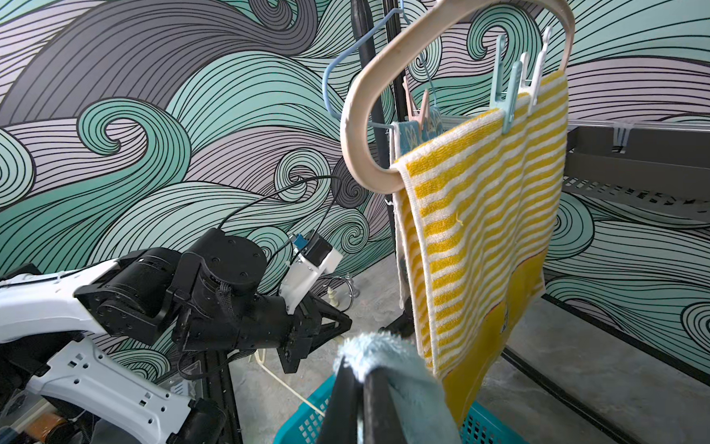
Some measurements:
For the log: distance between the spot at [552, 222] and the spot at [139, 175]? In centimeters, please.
approximately 73.4 cm
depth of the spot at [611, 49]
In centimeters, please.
approximately 42.3 cm
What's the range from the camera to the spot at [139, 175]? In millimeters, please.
approximately 547 mm
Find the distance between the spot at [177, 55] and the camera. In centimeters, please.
approximately 52.1 cm
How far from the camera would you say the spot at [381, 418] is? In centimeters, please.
approximately 6.9 cm
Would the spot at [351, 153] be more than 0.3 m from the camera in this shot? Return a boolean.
false
